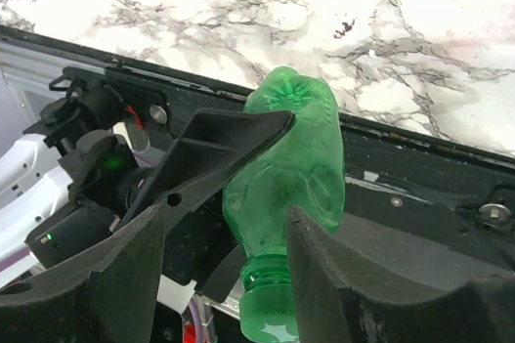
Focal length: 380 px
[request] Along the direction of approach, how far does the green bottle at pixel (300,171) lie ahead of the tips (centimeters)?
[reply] approximately 3.4 centimeters
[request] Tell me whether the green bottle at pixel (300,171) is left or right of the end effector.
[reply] right
